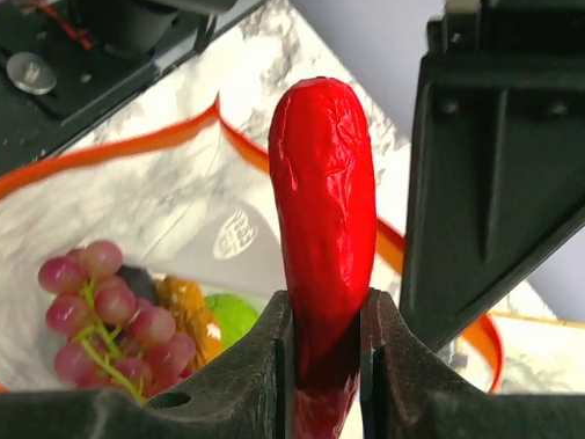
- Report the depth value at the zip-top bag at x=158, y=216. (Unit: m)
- 0.393 m.
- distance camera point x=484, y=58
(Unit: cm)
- 13.2 cm.
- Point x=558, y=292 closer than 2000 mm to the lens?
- Yes.
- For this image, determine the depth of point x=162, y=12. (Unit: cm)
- 38.0 cm.
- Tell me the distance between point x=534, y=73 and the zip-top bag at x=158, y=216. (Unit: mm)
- 314 mm.
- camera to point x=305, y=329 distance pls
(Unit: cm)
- 12.4 cm.
